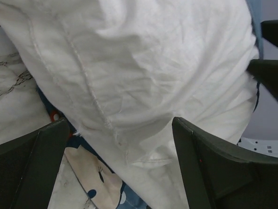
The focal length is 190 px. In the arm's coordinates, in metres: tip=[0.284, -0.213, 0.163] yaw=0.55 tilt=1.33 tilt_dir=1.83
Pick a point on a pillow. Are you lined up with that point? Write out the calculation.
Pillow: pixel (132, 63)
Spot straight below the gripper: (113, 122)
Offset right in the image ≈ -0.023 m, ignoring height (the point only appears right of the landing spot because of the viewpoint)
Offset up in the image ≈ 0.032 m
Image right, in the arm's axes = (cos(yaw), sin(yaw)) = (cos(0.55), sin(0.55)) = (0.853, 0.523)
Image up, in the arm's axes = (-sin(yaw), cos(yaw)) = (-0.523, 0.853)
Move = offset right × image right + offset up × image up = -0.023 × (0.853, 0.523) + 0.032 × (-0.523, 0.853) = (-0.036, 0.015) m
New position = tip + move = (0.284, -0.213) + (-0.036, 0.015) = (0.248, -0.198) m
Distance to move = √((-0.036)² + 0.015²) = 0.039 m
Lined up (within 0.02 m)? 0.039 ≥ 0.02, so no
